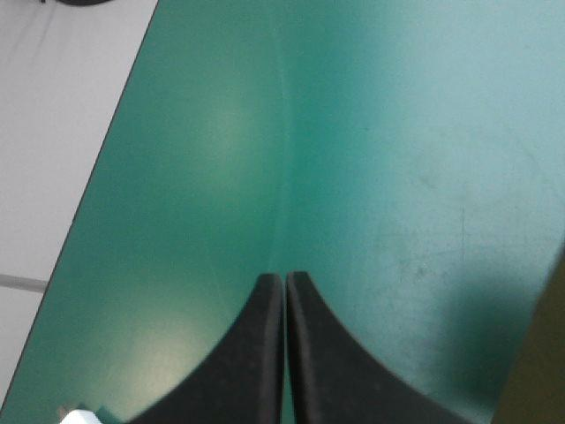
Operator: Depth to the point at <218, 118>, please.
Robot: 43.5 cm
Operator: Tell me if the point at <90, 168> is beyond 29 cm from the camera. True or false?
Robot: true
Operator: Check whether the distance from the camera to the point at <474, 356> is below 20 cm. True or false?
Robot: false
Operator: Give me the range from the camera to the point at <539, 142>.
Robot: 36.9 cm
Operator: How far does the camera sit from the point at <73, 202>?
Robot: 43.3 cm
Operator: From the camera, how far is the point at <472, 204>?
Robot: 36.0 cm
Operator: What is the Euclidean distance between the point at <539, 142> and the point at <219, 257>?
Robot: 28.8 cm
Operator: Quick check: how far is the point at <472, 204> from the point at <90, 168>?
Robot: 36.1 cm
